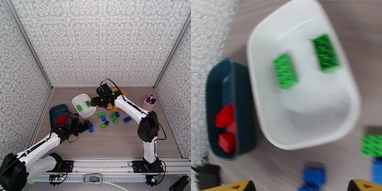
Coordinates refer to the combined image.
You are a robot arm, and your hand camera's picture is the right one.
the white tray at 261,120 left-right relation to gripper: left
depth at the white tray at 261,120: 25.1 cm
